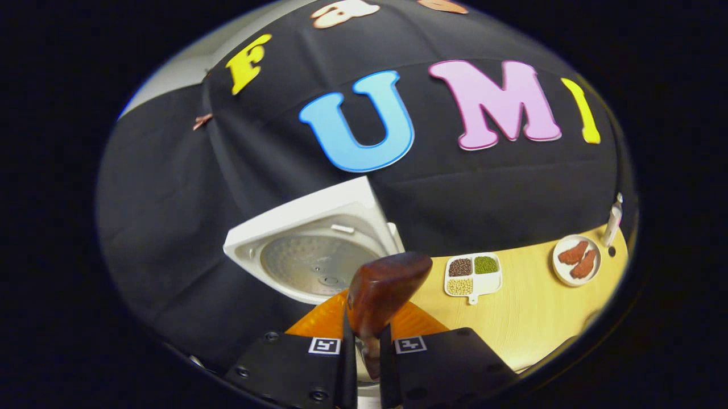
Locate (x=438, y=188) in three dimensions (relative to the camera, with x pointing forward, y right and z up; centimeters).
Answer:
(49.1, 21.1, 6.7)

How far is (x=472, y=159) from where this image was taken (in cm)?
41.5

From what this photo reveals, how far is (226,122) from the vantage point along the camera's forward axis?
453mm

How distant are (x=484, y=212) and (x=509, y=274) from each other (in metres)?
0.23

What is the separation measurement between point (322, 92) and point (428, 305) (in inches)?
28.63

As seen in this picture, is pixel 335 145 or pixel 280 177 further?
pixel 280 177

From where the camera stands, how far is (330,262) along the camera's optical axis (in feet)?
0.76

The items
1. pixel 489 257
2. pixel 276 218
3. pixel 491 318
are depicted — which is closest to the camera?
pixel 276 218

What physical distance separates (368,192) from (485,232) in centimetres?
53.8

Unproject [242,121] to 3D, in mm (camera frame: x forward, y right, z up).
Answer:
(461, -430, 352)

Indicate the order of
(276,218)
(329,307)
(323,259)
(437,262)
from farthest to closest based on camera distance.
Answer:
(437,262)
(323,259)
(276,218)
(329,307)

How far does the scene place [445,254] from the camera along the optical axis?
0.60 meters

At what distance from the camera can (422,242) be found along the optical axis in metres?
0.60

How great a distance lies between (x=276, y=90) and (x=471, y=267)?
85.0cm

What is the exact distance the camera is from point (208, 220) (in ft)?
2.20

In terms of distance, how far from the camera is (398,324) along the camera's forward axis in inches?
3.21

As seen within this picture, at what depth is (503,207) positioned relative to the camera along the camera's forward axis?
447 millimetres

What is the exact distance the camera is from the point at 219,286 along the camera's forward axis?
647 mm

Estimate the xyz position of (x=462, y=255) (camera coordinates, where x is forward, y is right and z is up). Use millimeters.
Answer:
(478, 295, -158)

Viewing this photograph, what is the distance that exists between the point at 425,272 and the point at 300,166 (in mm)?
573

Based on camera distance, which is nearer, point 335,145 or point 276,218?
point 276,218

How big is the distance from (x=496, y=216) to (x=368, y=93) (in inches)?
22.49

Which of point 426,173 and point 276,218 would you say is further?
point 426,173
